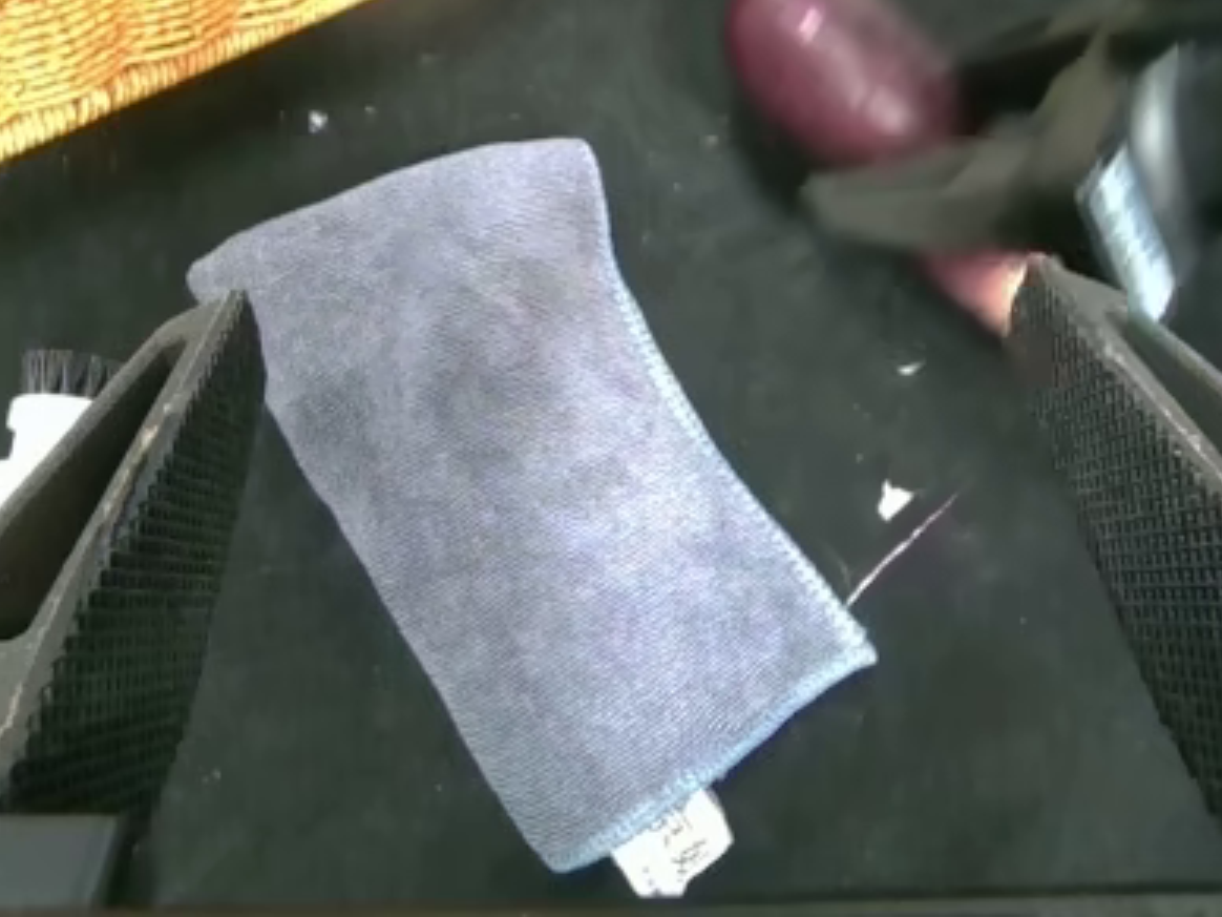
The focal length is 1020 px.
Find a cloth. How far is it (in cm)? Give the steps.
Pixel: (625, 628)
Opposite edges: (368, 183), (724, 774)
Span in pixels = √((724 − 368)² + (774 − 183)²) = 690 px
Actual span ≈ 16.8 cm
Depth = focal length × actual span ÷ span in pixels = 1020 × 16.8 ÷ 690 = 24.8 cm
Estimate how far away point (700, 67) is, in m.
0.341
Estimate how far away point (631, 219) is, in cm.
31.3
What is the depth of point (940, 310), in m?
0.333
